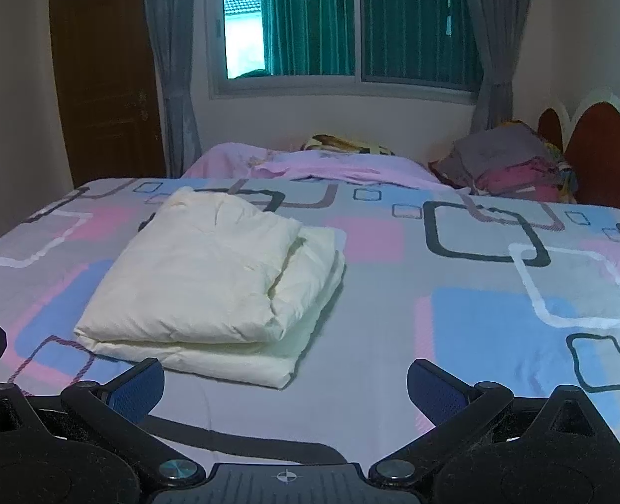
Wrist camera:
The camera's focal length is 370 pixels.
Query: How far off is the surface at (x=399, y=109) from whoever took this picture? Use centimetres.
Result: 216.5 cm
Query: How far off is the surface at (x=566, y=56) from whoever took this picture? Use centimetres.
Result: 153.5 cm
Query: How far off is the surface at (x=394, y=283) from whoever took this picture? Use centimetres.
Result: 56.0 cm
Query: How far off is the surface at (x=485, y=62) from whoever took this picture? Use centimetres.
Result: 190.5 cm
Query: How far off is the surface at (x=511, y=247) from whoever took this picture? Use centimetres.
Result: 66.4 cm
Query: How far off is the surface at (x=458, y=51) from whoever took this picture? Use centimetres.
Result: 199.8 cm
